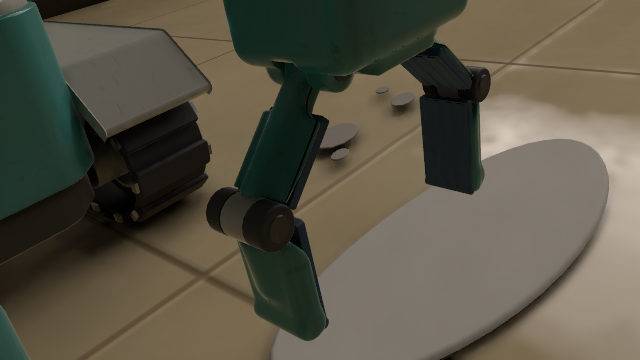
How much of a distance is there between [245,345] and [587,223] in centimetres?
25.0

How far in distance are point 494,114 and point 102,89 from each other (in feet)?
1.28

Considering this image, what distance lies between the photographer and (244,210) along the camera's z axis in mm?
173

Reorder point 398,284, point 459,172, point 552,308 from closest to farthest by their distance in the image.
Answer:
1. point 459,172
2. point 552,308
3. point 398,284

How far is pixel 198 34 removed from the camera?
47.81 inches

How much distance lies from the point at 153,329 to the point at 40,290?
128 millimetres

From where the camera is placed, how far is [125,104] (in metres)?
0.46

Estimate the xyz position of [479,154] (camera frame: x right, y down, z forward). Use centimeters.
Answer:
(7.0, -1.1, 25.9)

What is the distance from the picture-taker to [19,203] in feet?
1.36

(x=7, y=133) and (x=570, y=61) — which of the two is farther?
(x=570, y=61)

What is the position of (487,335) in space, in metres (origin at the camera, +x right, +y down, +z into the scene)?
(0.099, 0.092, 0.346)

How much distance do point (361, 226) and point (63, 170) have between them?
9.07 inches

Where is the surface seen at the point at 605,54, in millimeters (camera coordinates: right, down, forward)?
(351, -154, 723)

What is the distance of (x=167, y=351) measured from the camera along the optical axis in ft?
1.25

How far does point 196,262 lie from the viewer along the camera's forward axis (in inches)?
18.35

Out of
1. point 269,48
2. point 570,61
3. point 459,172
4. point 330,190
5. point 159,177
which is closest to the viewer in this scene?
point 269,48

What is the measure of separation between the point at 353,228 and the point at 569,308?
0.573 feet

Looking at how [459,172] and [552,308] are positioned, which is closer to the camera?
[459,172]

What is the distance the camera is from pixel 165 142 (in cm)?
50.2

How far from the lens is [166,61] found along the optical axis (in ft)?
1.64

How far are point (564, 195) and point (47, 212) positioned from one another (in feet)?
1.28

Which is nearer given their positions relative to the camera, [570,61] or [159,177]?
[159,177]

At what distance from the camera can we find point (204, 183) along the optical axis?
0.59 meters
